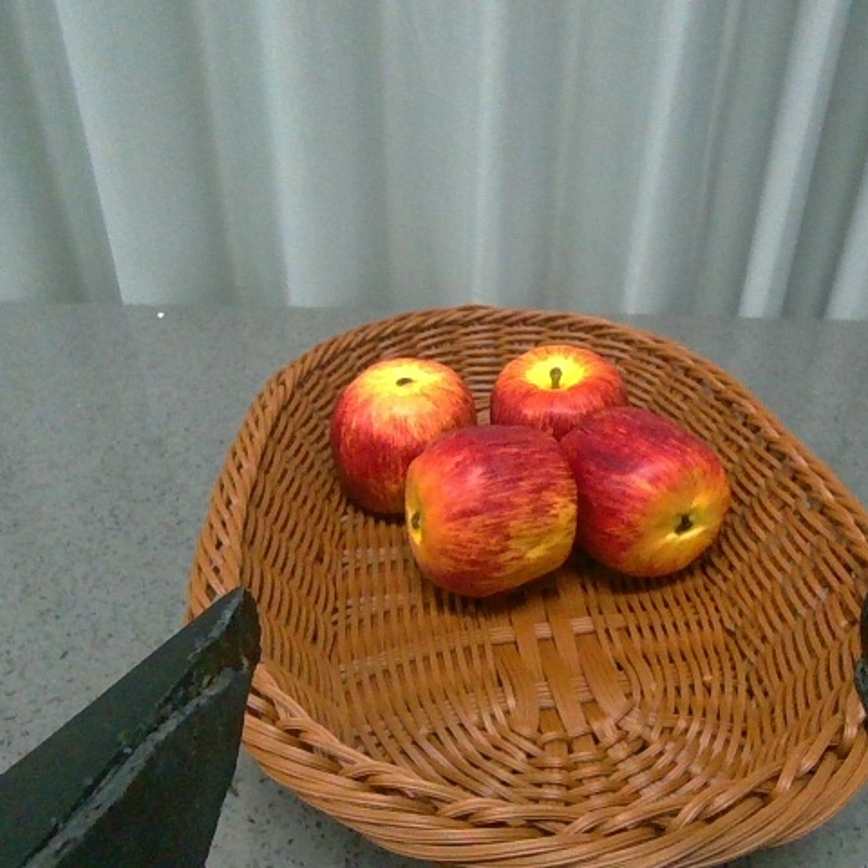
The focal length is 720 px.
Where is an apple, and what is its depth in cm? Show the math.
Position in the image: (492, 509)
Opposite edges: (405, 511), (575, 511)
Size in the image = 575 - 405 = 170 px
Physical size ~ 6.6 cm
Depth = focal length * physical size / size in the image = 720 * 6.6 / 170 = 28.0 cm
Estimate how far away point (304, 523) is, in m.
0.313
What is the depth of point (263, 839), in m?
0.220
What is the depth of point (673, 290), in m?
0.652
